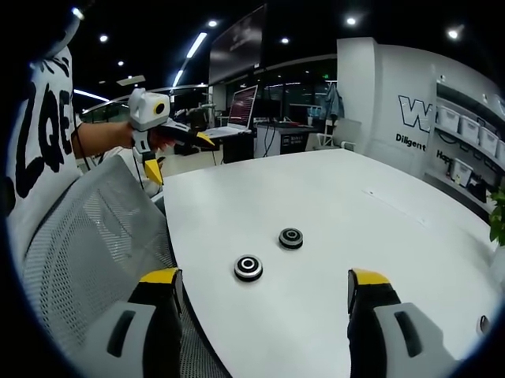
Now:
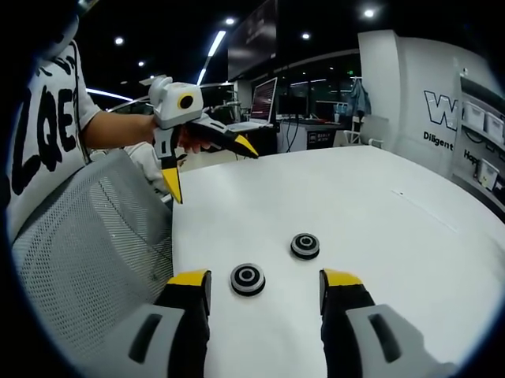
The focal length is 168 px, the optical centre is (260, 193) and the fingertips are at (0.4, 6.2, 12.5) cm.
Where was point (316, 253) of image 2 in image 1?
[300, 244]
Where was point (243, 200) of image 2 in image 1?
[227, 201]
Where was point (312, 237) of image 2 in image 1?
[296, 231]
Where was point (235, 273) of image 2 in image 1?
[238, 262]
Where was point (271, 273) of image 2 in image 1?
[266, 262]
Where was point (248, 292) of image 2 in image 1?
[249, 278]
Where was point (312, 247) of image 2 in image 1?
[297, 239]
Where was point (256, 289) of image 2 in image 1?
[255, 275]
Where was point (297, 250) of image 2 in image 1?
[284, 242]
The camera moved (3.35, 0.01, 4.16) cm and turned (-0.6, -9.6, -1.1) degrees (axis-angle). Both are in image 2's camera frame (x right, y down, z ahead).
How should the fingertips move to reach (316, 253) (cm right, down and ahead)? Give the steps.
Same point in image 1: (300, 244)
Lens distortion: too large to triangulate
Depth by eye ~ 22.0 cm
Right of the camera ~ 8.0 cm
Down from the camera ~ 8.7 cm
Offset = (right, down, depth) - fingertips = (8.0, 8.7, 22.0) - (0.4, 6.2, 12.5) = (7.6, 2.5, 9.5) cm
Would closing now pinch that exact spot? no
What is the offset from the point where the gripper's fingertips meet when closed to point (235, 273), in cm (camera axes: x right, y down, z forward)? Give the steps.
Same point in image 1: (238, 262)
Lens distortion: small
Without the rotation = (238, 262) rotated by (0.6, 9.6, 1.1) degrees = (265, 259)
Disparity in x = 265 - 235 = 30 px
Pixels from centre = 265 - 260 = 5 px
Depth = (focal length * move right - pixels from centre * move ahead) / disparity = (168 * 3.35 - 5 * 4.16) / 30 = (562.8 - 20.8) / 30 = 542 / 30 = 18.1 cm
Right of the camera ~ -2.9 cm
Down from the camera ~ 9.5 cm
Offset = (right, down, depth) - fingertips = (-2.9, 9.5, 18.1) - (0.4, 6.2, 12.5) = (-3.3, 3.3, 5.6) cm
Would closing now pinch that exact spot? no
